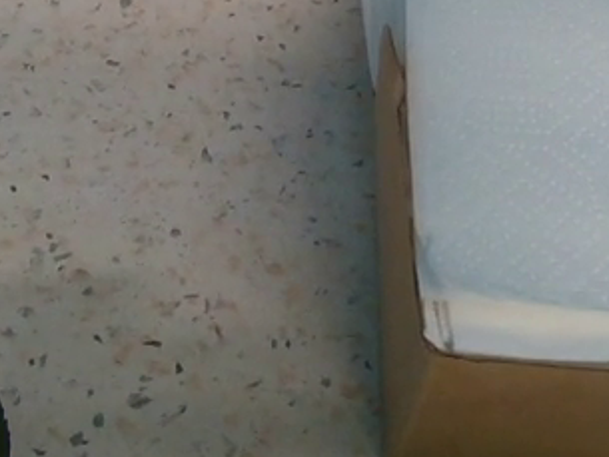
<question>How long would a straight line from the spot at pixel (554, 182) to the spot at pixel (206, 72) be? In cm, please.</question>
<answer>11.2</answer>
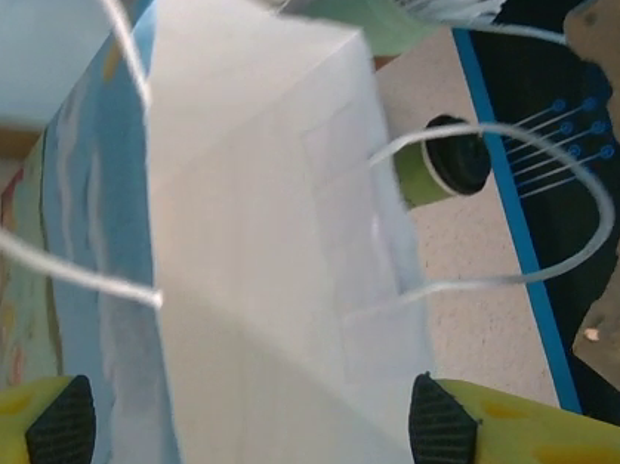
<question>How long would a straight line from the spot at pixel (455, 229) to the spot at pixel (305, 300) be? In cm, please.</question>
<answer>49.3</answer>
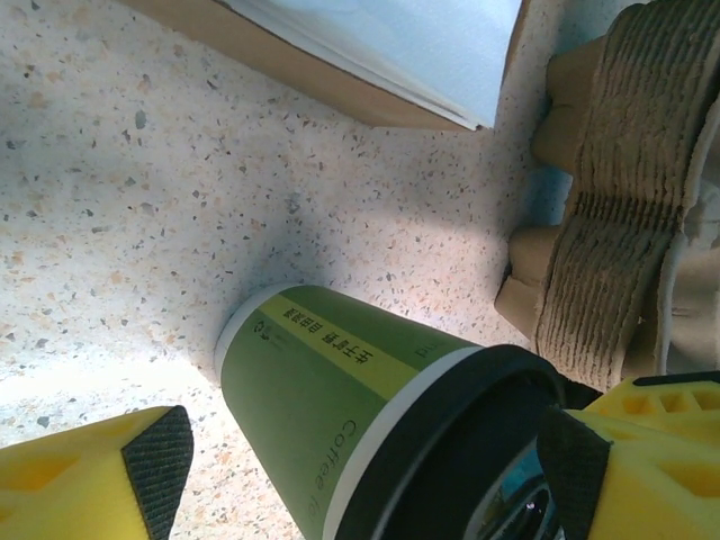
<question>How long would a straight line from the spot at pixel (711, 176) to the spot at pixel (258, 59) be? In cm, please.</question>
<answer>27.0</answer>
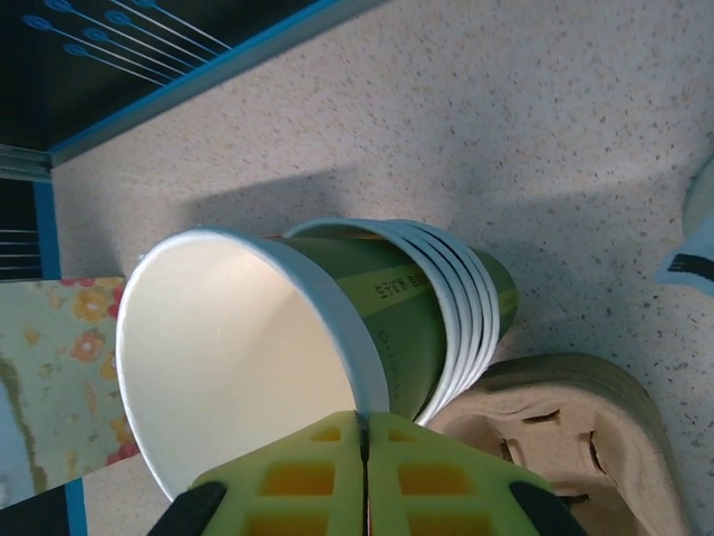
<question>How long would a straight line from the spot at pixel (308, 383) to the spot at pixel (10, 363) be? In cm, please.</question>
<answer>40.7</answer>
